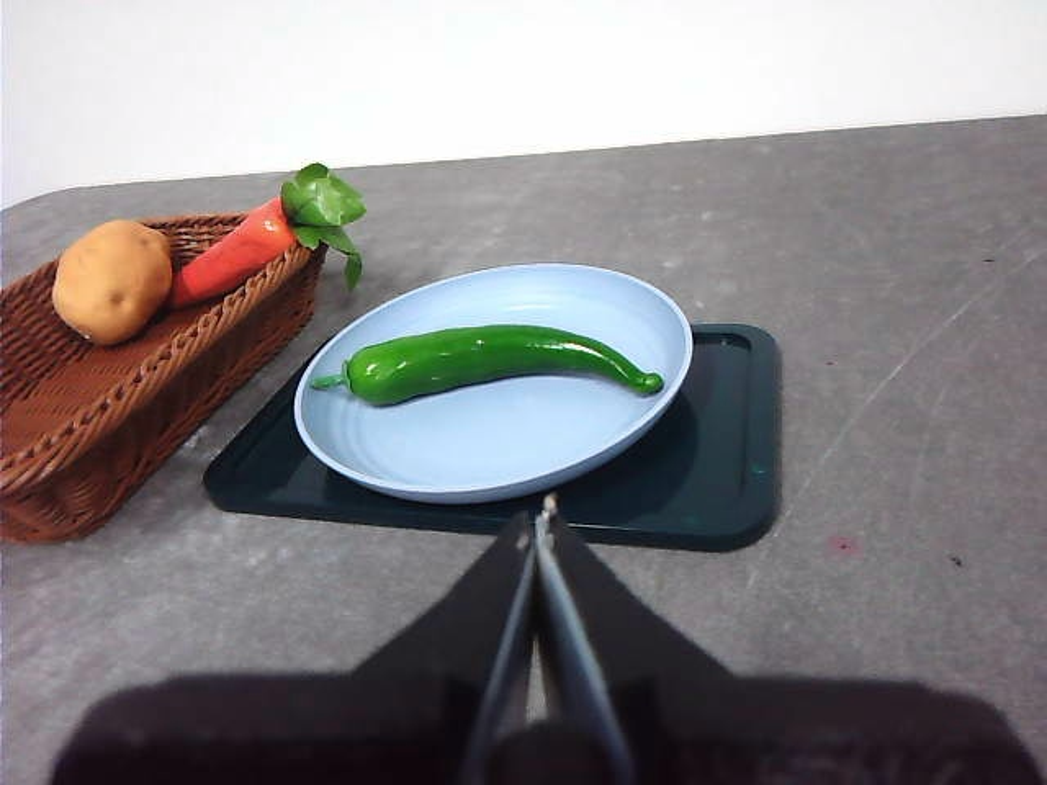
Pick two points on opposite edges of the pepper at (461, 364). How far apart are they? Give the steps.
Actual span ≈ 14.5 cm
Edge pixels: (342, 370), (626, 357)
Apparent span = √((626 − 342)² + (370 − 357)²) = 284 px
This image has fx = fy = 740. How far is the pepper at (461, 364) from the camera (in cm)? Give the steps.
Distance from the camera = focal length × actual span / apparent span = 740 × 14.5 / 284 = 37.8 cm
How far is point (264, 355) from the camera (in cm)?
45.1
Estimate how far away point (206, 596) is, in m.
0.304
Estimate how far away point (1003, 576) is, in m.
0.254
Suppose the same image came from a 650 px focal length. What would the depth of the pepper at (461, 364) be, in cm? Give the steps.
Distance from the camera = focal length × actual span / apparent span = 650 × 14.5 / 284 = 33.2 cm
